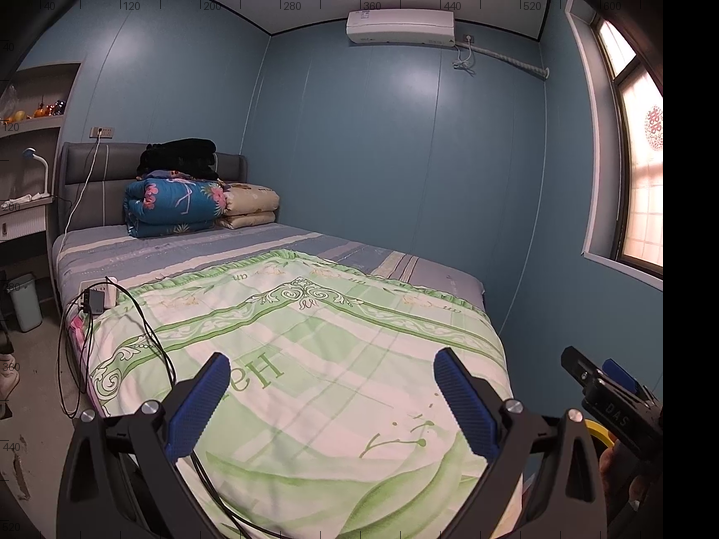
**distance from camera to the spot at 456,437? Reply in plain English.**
The camera sees the spot at 456,437 at a depth of 0.30 meters.

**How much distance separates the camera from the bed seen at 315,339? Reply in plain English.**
By my estimate, the bed seen at 315,339 is 0.54 meters from the camera.

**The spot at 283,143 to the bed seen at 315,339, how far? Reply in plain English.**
Between the spot at 283,143 and the bed seen at 315,339, the distance is 2.10 meters.

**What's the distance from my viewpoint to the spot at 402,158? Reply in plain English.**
The estimated depth of the spot at 402,158 from the camera is 1.65 meters.

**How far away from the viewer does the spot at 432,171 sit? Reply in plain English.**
The image puts the spot at 432,171 at a depth of 1.58 meters.

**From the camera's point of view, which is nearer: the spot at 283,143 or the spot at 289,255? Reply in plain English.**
For the spot at 283,143 versus the spot at 289,255, closer to the camera is the spot at 289,255.

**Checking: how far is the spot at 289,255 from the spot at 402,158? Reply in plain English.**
As the crow flies, the spot at 289,255 to the spot at 402,158 is 1.18 meters.

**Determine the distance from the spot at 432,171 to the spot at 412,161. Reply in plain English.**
The spot at 432,171 and the spot at 412,161 sit about 0.16 meters from each other.

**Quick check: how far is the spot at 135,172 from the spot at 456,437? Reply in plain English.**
Measured point to point, the spot at 135,172 and the spot at 456,437 are 2.13 meters apart.

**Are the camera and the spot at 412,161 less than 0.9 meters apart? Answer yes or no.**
no

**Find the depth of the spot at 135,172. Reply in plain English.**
The spot at 135,172 appears at a camera distance of 1.28 meters.

